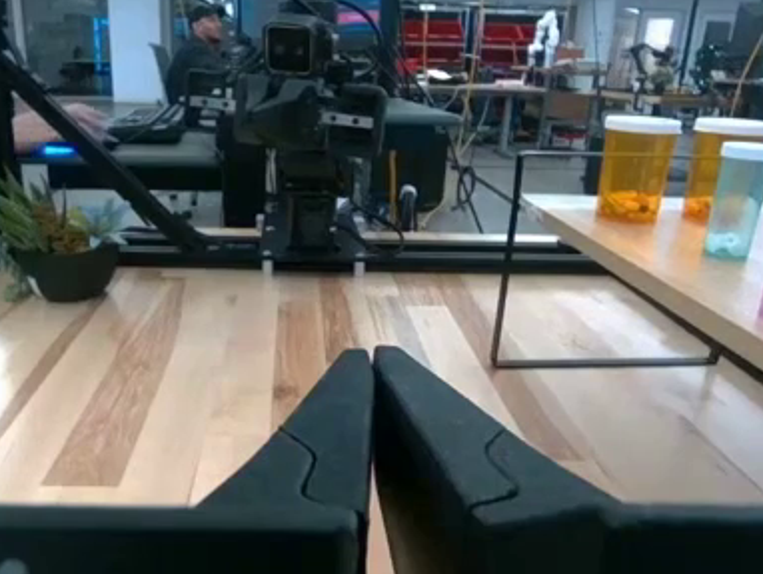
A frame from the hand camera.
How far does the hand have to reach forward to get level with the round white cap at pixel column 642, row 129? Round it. 38 cm
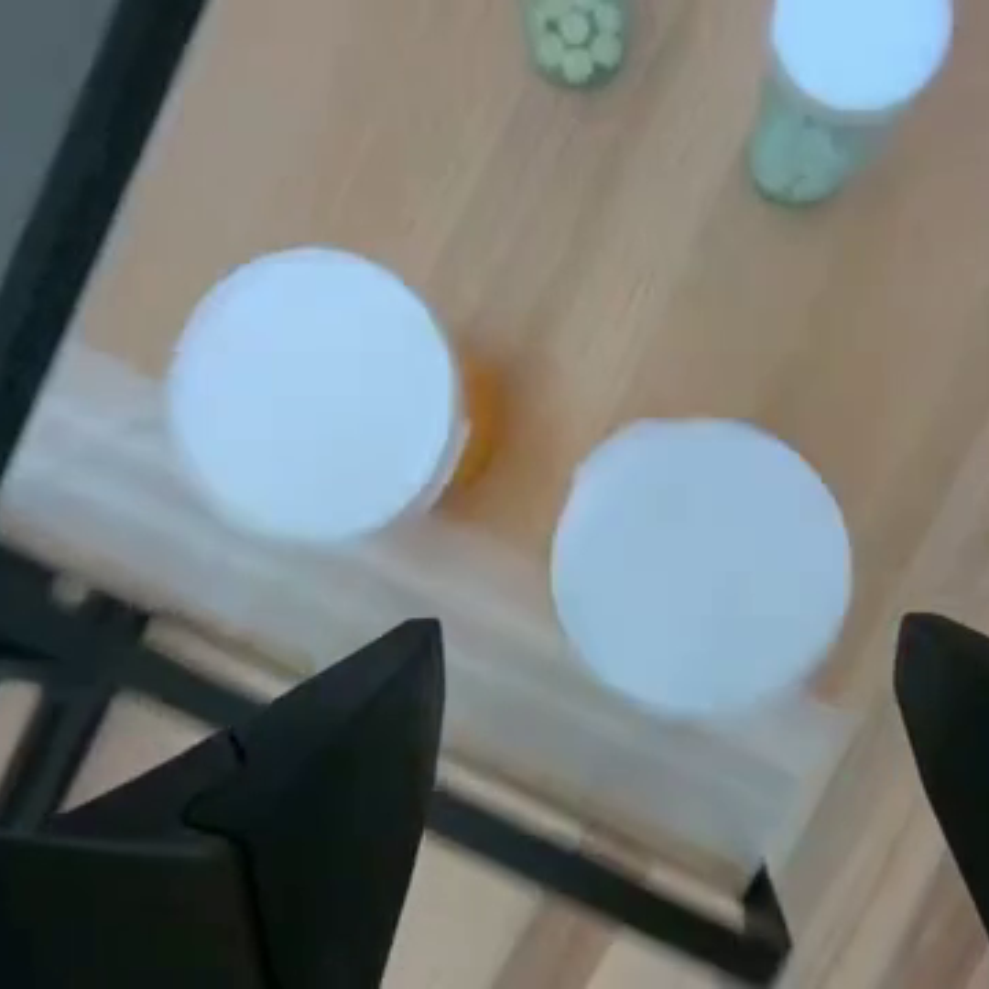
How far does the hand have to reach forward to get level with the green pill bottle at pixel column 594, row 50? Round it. 11 cm
